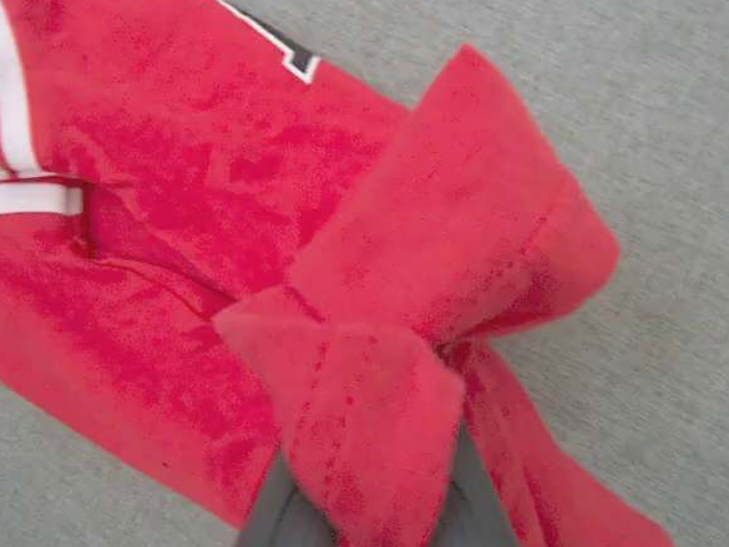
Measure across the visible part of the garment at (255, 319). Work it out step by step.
Physical size: about 14.6 cm
Edge pixels: (172, 487), (371, 89)
Apparent size = sqrt((371 - 172)^2 + (487 - 89)^2) = 445 px
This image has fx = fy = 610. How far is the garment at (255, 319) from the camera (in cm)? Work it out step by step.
Depth = focal length * physical size / apparent size = 610 * 14.6 / 445 = 20.0 cm
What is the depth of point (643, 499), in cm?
18.4
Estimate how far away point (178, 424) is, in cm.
19.6
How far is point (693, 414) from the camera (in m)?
0.185
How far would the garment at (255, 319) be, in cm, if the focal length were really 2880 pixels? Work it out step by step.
Depth = focal length * physical size / apparent size = 2880 * 14.6 / 445 = 94.5 cm
